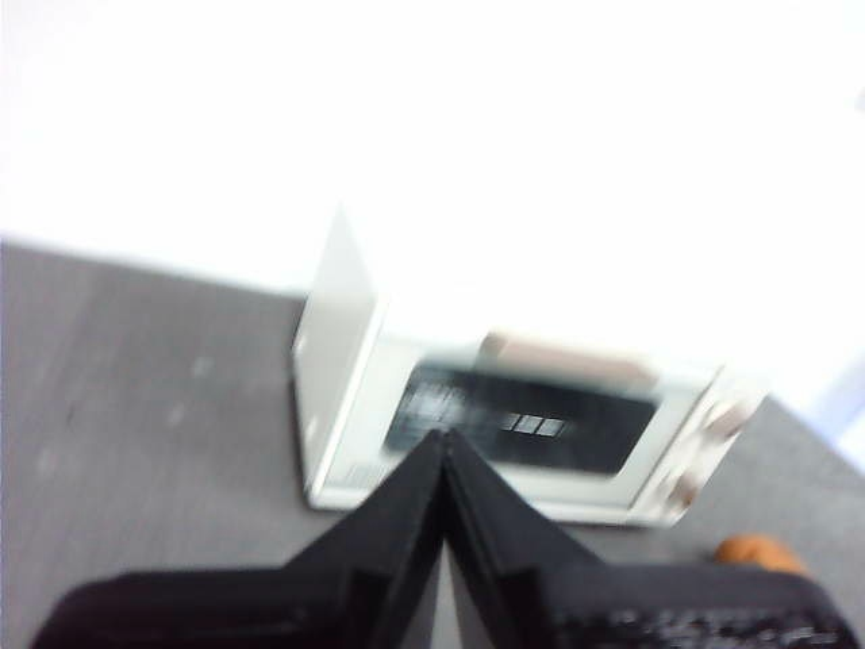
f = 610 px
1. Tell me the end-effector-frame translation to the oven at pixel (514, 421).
5.4cm right, then 16.2cm down, then 31.0cm forward
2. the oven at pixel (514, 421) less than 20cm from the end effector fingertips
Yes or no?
no
